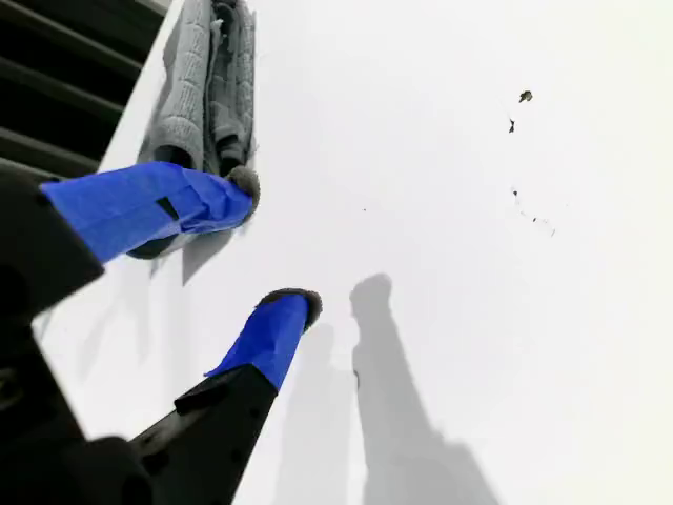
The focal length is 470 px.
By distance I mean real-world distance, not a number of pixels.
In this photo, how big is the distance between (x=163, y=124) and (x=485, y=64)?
19.2 cm

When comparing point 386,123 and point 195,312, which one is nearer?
point 386,123

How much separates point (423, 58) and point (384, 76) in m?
0.02

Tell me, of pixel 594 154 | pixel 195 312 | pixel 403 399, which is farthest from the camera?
pixel 195 312

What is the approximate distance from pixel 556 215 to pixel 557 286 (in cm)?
1.8

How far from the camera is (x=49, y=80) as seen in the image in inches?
78.22

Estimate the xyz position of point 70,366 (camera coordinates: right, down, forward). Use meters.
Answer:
(-0.285, 0.122, 0.505)

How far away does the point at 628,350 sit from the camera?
9.6 cm

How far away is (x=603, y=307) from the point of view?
0.10 meters

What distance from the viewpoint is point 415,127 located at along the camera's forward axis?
0.17 metres

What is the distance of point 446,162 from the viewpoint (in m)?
0.15

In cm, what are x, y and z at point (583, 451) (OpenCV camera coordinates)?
(5.0, 4.1, 9.8)

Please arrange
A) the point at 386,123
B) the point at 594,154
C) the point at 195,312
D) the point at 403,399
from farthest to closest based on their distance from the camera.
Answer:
the point at 195,312 → the point at 386,123 → the point at 403,399 → the point at 594,154

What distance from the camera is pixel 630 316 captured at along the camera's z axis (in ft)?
0.32

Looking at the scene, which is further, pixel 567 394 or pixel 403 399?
pixel 403 399

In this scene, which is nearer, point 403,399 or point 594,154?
point 594,154

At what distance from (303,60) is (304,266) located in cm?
12.6

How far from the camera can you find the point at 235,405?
0.296 ft

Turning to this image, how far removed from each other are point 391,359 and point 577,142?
0.08m

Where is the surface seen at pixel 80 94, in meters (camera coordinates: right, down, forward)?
(-1.117, -0.675, 2.052)

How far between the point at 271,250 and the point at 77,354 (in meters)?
0.38

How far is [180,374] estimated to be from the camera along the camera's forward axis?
0.27m

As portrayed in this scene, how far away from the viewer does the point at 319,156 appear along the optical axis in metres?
0.22
